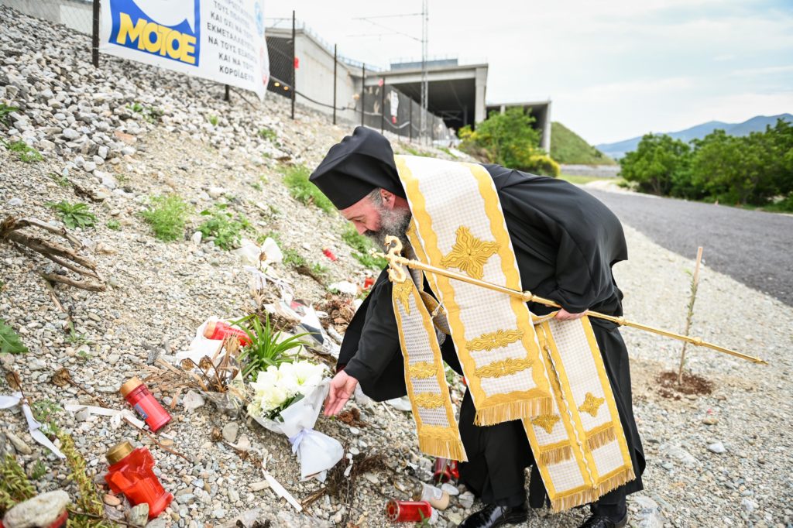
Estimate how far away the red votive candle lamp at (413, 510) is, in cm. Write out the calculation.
Edges: (384, 511), (435, 513)
Actual span ≈ 25.8 cm
Span in pixels = √((435 - 384)² + (513 - 511)²) = 51 px
Focal length ≈ 470 px
Distance = focal length · actual span / span in pixels = 470 · 25.8 / 51 = 237.8 cm
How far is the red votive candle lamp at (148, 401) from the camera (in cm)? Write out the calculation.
Edges: (126, 381), (164, 426)
Actual span ≈ 28.8 cm
Span in pixels = √((164 - 126)² + (426 - 381)²) = 59 px
Distance = focal length · actual span / span in pixels = 470 · 28.8 / 59 = 229.4 cm
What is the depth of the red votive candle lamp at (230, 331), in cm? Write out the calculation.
Edges: (204, 330), (251, 339)
Actual span ≈ 29.5 cm
Span in pixels = √((251 - 204)² + (339 - 330)²) = 48 px
Distance = focal length · actual span / span in pixels = 470 · 29.5 / 48 = 288.9 cm
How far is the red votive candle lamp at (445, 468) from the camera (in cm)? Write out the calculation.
Edges: (432, 470), (458, 470)
Actual span ≈ 15.3 cm
Span in pixels = 458 - 432 = 26 px
Distance = focal length · actual span / span in pixels = 470 · 15.3 / 26 = 276.6 cm
